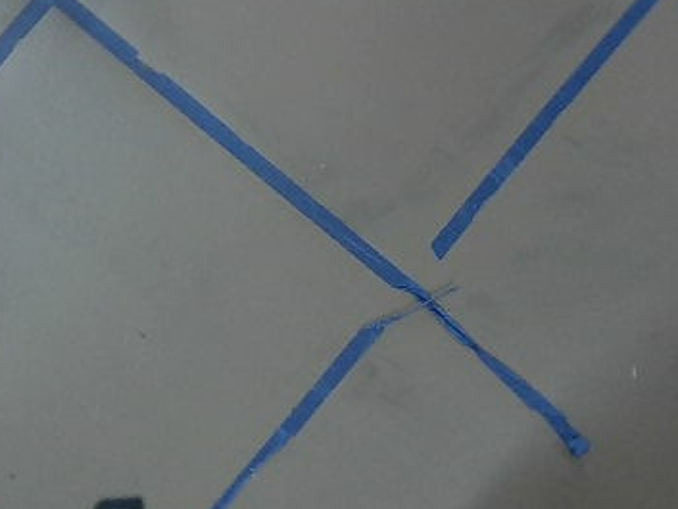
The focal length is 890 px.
depth to the spot at x=227, y=114	46.5 cm
distance camera to the spot at x=73, y=394	47.6 cm
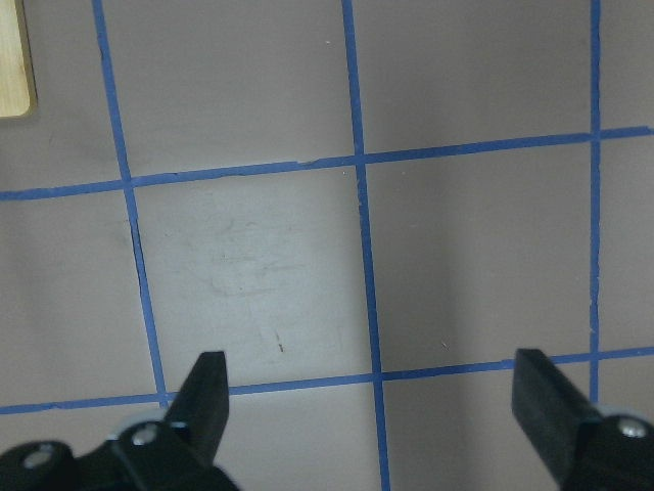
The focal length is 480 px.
depth to the spot at x=570, y=264	51.1 cm
distance camera to the spot at x=226, y=342	52.6 cm
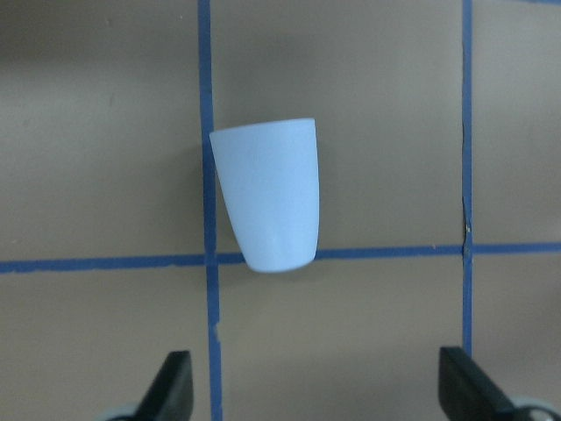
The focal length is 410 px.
depth to the spot at x=472, y=71	38.0 cm
distance camera to the spot at x=423, y=239	37.8 cm
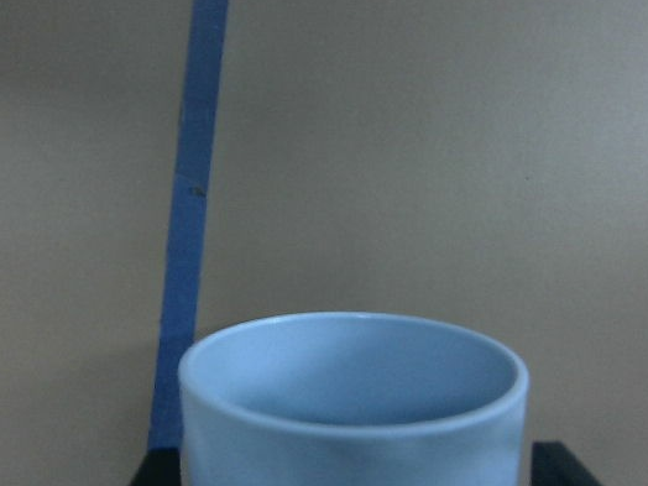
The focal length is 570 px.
depth to the spot at x=144, y=447	16.8 cm
distance camera to the spot at x=189, y=245	17.0 cm
